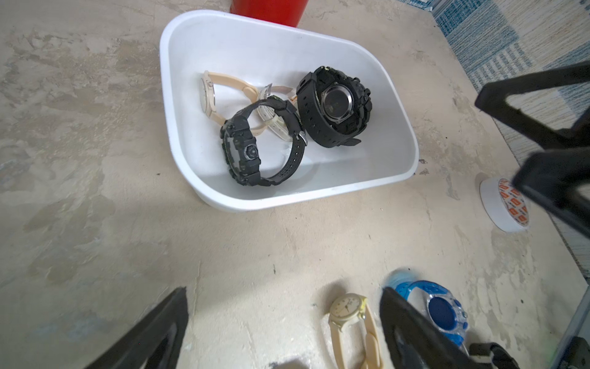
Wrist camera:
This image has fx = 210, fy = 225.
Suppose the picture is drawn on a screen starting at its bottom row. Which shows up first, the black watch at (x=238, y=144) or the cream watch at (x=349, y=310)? The cream watch
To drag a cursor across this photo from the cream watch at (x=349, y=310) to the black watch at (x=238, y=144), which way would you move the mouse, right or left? Left
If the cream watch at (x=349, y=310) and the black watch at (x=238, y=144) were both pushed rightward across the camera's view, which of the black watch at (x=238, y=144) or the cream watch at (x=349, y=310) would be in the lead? The cream watch
